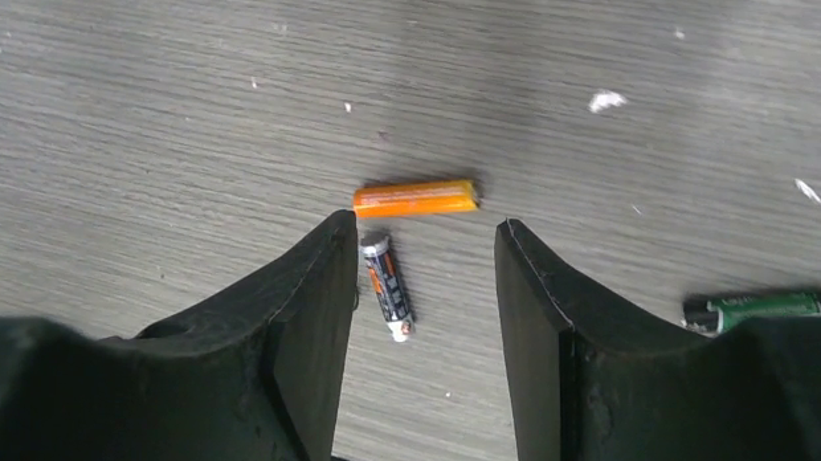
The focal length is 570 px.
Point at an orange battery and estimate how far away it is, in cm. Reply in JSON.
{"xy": [427, 198], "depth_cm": 19.0}
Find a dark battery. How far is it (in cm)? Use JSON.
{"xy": [388, 284], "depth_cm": 20.8}
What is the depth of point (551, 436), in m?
0.078
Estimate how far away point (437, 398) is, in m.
0.236
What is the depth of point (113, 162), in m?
0.227
